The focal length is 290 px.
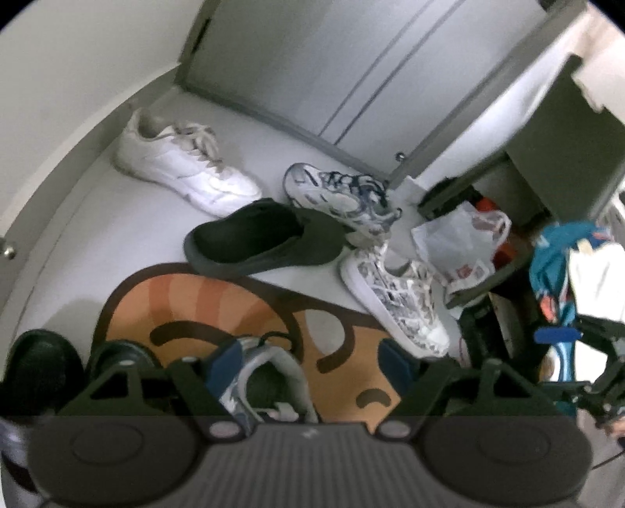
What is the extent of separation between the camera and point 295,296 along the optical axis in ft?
1.498

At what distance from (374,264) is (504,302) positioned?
1.652ft

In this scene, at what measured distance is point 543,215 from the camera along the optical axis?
86.6 centimetres

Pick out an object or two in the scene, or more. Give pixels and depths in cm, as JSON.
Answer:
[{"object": "orange mat", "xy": [195, 301], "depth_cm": 36.2}, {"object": "white plastic bag", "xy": [461, 242], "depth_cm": 66.0}, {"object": "grey sneaker", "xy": [270, 375], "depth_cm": 27.4}]

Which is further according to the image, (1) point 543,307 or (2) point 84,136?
(1) point 543,307

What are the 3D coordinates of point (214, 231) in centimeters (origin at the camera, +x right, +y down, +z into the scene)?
(-13.6, -6.4, 39.6)

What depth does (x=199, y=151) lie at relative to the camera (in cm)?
37.7

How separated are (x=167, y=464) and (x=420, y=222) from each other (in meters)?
0.947

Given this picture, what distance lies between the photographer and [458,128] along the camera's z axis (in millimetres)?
673

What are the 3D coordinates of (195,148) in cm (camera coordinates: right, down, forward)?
(-16.9, -18.9, 37.4)

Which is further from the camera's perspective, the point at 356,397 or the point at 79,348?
the point at 356,397

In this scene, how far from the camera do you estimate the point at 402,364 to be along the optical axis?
0.111m

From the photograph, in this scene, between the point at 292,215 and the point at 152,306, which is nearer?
the point at 152,306

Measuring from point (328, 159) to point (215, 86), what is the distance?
14.87 inches

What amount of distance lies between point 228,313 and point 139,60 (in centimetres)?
49.0

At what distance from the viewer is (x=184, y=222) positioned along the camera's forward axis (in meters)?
0.417

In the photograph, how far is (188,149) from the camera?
1.206ft

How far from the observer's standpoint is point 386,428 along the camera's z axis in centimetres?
6.2
